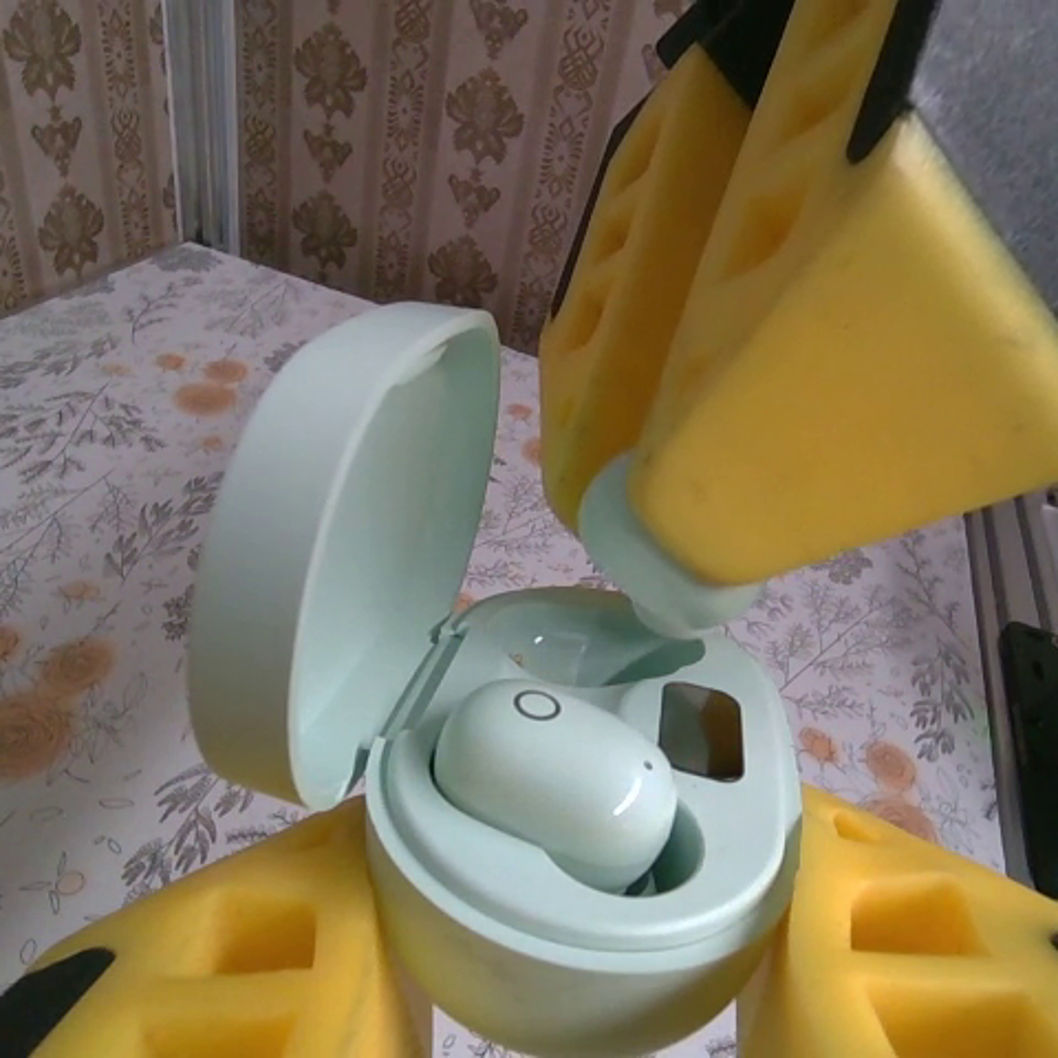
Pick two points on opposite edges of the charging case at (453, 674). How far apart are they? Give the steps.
Physical span ≈ 5.7 cm
Edges: (254, 417), (715, 1011)
Span in pixels = √((715 - 254)² + (1011 - 417)²) = 752 px
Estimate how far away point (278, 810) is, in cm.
35.6
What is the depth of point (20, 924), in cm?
30.1
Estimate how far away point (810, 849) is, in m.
0.073
